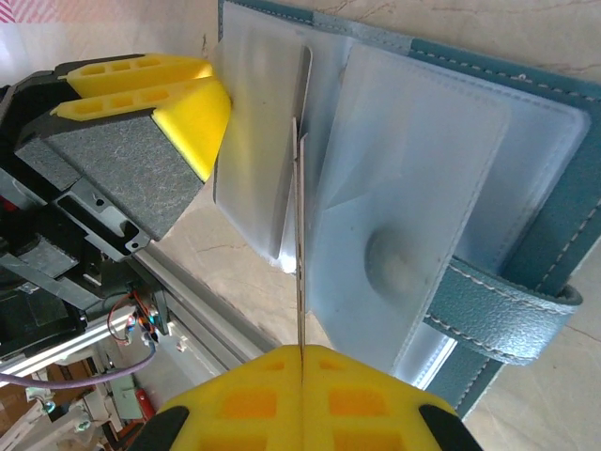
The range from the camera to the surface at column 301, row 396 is 2.6 in.
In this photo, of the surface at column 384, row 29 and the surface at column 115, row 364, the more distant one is the surface at column 115, row 364.
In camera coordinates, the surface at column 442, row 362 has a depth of 4.5 in.
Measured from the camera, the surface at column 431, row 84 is 3.5 in away.
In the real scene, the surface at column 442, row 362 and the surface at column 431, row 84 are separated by 3.2 in, point to point.
